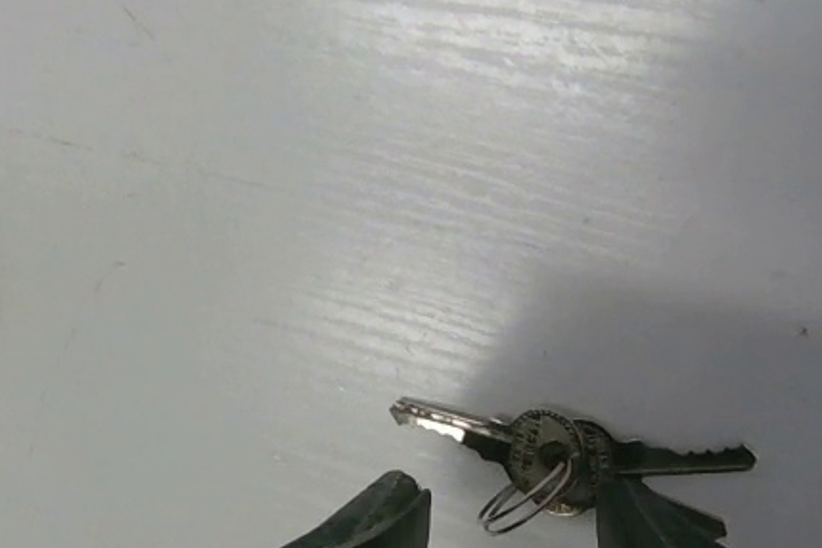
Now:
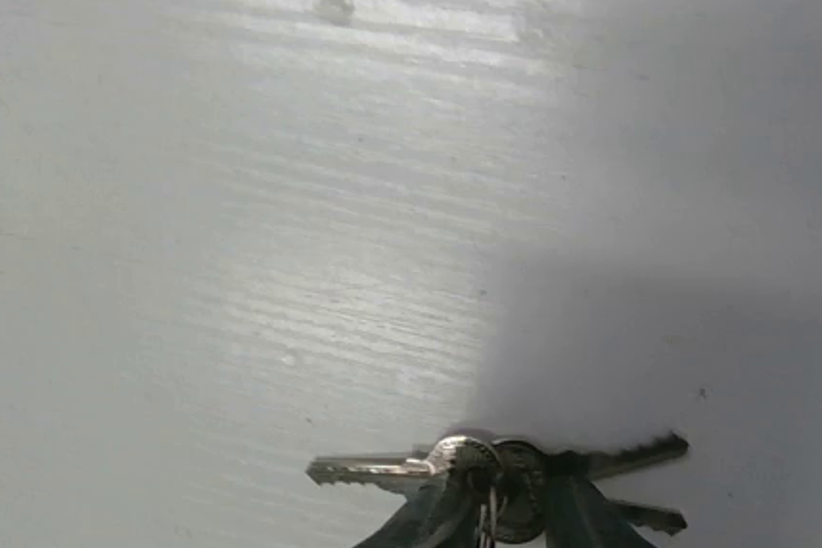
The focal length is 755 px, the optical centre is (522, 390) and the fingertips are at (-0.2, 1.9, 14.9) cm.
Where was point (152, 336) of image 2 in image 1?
[257, 280]
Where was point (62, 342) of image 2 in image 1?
[179, 273]
